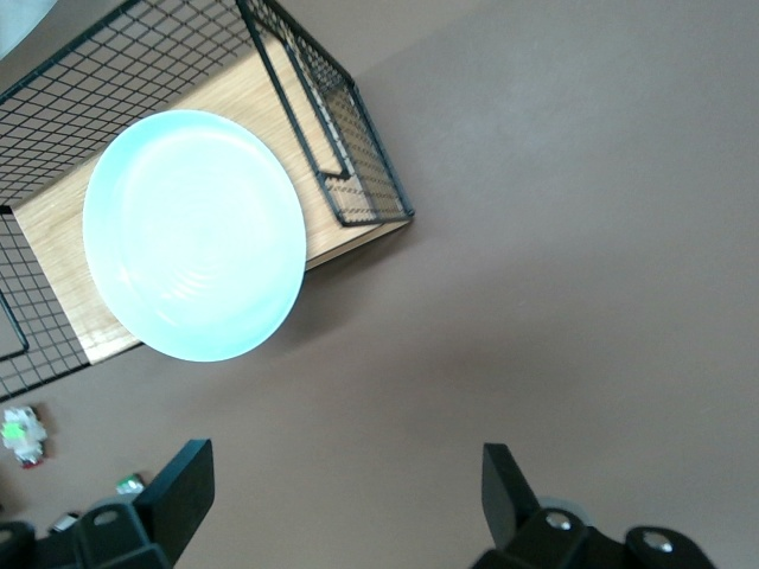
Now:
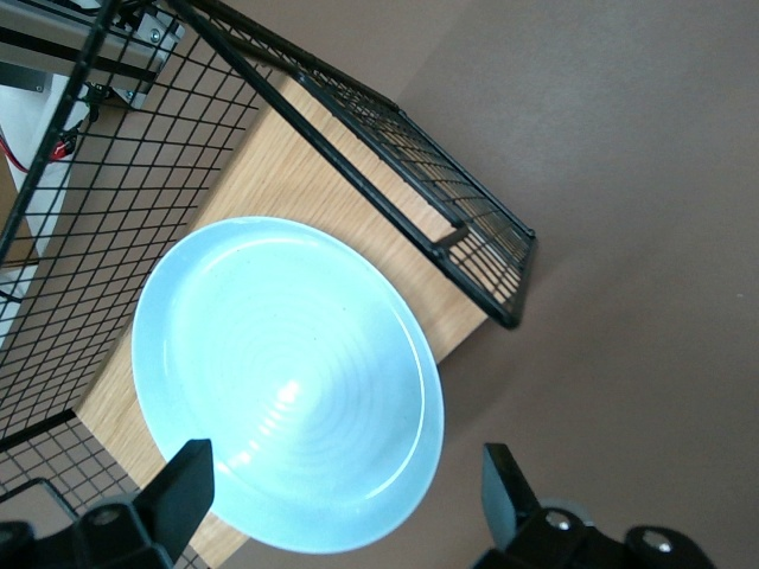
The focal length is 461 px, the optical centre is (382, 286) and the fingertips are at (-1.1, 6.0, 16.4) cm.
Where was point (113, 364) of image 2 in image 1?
[64, 183]
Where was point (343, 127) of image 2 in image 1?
[300, 87]
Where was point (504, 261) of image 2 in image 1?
[369, 206]
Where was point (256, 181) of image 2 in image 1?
[231, 95]
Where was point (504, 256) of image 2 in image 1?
[372, 205]
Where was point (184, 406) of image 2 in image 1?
[114, 233]
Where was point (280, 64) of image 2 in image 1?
[272, 29]
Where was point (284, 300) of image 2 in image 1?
[220, 182]
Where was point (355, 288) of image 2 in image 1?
[272, 191]
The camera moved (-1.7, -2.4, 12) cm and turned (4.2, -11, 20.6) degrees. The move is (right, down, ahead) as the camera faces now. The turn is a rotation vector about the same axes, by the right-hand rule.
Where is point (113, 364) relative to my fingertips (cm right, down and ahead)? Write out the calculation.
Match in image 1: (64, 183)
Lens distortion: small
Without the rotation = (64, 183) rotated by (-4.2, 11, -20.6) degrees = (172, 317)
Shift in x = 172 - 113 = 59 px
Pixels from centre = 172 - 382 = -210 px
Depth = (focal length · move right - pixels from centre · move ahead) / shift = (461 · (-1.7) - (-210) · 12) / 59 = (-783.7 - (-2520)) / 59 = 1736.3 / 59 = 29.4 cm
Right of the camera ≈ -17.3 cm
Down from the camera ≈ 5.1 cm
Offset = (right, down, depth) - fingertips = (-17.3, 5.1, 29.4) - (-1.1, 6.0, 16.4) = (-16.2, -0.9, 13.0) cm
Between the fingers? no
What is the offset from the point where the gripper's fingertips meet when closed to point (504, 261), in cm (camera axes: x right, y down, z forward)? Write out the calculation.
Match in image 1: (369, 206)
Lens distortion: small
Without the rotation = (369, 206) rotated by (-4.2, 11, -20.6) degrees = (435, 233)
Shift in x = 435 - 504 = -69 px
Pixels from centre = 435 - 382 = 53 px
Depth = (focal length · move right - pixels from centre · move ahead) / shift = (461 · (-1.7) - 53 · 12) / (-69) = (-783.7 - 636) / (-69) = -1419.7 / (-69) = 20.6 cm
Right of the camera = (x - centre x) · depth / focal length = (504 - 382) · 20.6 / 461 = 5.5 cm
Down from the camera = (y - centre y) · depth / focal length = (261 - 286) · 20.6 / 461 = -1.1 cm
Offset = (right, down, depth) - fingertips = (5.5, -1.1, 20.6) - (-1.1, 6.0, 16.4) = (6.6, -7.1, 4.2) cm
Between the fingers? no
